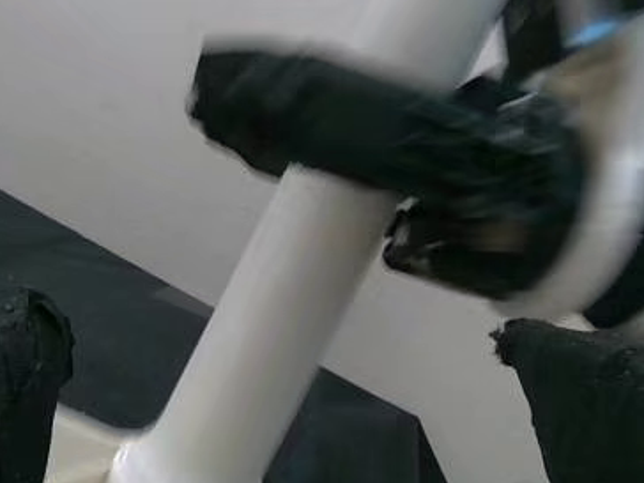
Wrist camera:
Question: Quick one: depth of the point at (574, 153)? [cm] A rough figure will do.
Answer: 19 centimetres or so.

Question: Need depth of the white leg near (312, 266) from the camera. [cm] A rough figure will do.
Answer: Estimated at 21 centimetres.

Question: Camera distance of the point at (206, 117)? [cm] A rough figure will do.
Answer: 18 centimetres, roughly.

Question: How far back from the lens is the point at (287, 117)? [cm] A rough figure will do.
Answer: 16 centimetres, roughly.

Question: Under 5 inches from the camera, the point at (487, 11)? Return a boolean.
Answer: False

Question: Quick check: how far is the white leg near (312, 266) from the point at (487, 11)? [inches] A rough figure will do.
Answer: Somewhere around 3 inches.

